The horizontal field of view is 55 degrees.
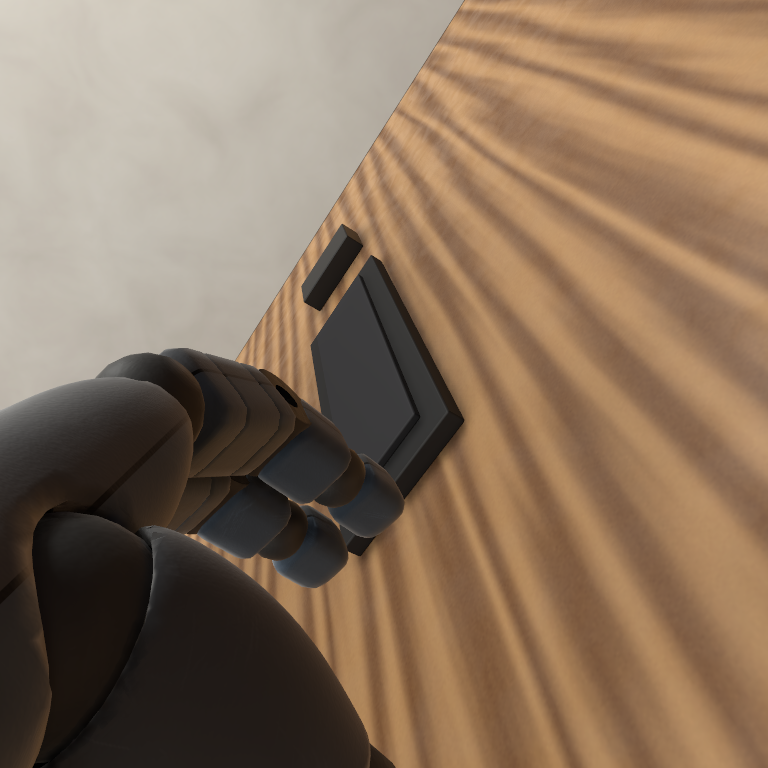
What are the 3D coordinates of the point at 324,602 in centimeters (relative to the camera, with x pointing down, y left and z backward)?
(18.8, 5.1, -63.5)

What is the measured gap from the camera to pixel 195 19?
2829mm

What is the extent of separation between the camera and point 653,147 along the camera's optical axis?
1.742 feet

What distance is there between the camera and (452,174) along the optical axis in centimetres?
88.9

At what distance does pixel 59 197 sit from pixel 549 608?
312.2 cm

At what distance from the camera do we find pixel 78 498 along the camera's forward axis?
7.6 centimetres

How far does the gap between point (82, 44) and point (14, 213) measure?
0.734m

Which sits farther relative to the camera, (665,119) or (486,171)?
(486,171)

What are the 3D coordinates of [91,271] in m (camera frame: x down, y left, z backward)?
(-0.485, 1.262, -3.180)

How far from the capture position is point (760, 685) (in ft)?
0.926

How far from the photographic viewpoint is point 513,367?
552 mm

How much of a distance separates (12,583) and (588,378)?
43.7cm

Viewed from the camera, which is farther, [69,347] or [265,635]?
[69,347]

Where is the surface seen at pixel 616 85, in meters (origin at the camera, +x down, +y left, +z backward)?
(-0.254, -0.198, -0.628)

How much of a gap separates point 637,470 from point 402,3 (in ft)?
9.713

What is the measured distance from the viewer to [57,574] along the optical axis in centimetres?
6.6

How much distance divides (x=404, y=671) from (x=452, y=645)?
1.98 inches

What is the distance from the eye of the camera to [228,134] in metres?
3.025

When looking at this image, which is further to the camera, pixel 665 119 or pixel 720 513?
pixel 665 119

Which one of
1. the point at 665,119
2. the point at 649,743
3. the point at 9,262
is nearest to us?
the point at 649,743

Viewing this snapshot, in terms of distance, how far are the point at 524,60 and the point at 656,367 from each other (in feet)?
1.897

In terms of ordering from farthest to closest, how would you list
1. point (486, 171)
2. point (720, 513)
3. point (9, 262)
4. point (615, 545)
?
point (9, 262) > point (486, 171) > point (615, 545) > point (720, 513)

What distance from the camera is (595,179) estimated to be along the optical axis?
0.581 m
